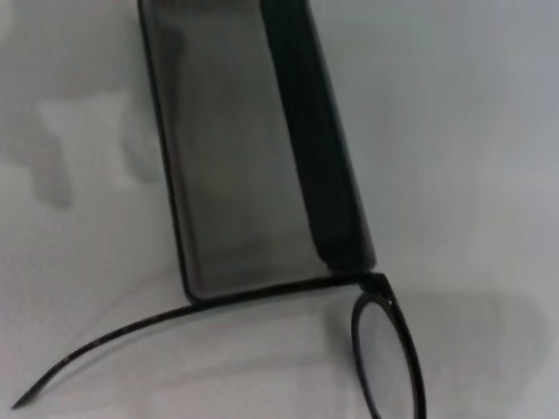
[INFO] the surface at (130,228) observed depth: 24.7 cm
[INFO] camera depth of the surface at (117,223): 24.7 cm
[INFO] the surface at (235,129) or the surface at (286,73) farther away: the surface at (235,129)
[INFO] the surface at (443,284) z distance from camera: 27.9 cm
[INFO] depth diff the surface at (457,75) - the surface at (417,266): 4.5 cm
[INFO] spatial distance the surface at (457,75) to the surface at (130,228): 21.2 cm
